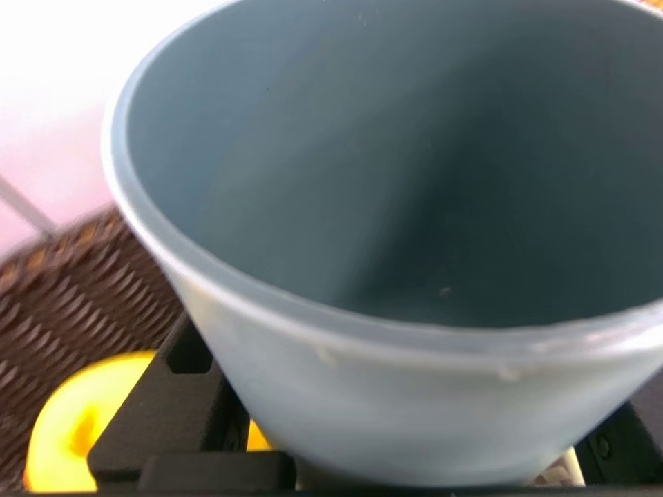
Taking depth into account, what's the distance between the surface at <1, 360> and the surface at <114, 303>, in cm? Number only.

4.9

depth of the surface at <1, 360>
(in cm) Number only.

19.4

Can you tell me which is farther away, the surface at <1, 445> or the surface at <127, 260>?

surface at <1, 445>

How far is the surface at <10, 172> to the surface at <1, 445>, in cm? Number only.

14.8

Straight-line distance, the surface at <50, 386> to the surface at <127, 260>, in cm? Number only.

8.1

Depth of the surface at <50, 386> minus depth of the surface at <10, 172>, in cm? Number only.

5.7

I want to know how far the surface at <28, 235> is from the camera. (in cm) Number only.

18.1

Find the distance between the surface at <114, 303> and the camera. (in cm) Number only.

20.4

